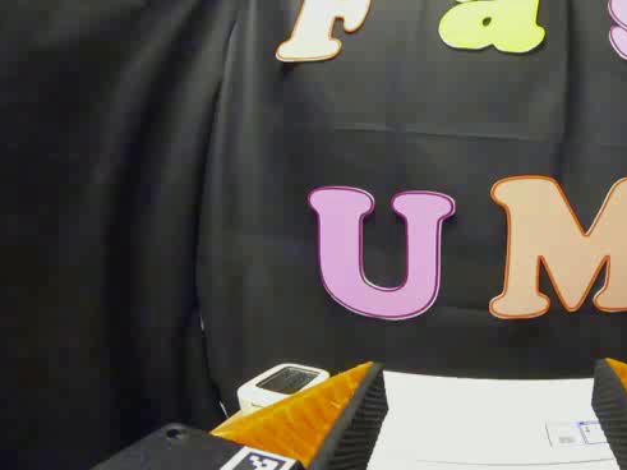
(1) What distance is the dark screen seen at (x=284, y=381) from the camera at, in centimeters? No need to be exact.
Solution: 75
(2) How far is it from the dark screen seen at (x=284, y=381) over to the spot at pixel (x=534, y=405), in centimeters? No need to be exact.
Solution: 46
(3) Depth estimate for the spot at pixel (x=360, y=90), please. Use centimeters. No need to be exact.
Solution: 79
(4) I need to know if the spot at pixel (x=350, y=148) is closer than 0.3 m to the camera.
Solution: No
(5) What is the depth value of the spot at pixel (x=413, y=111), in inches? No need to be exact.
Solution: 29
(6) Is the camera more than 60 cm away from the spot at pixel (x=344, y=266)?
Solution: Yes
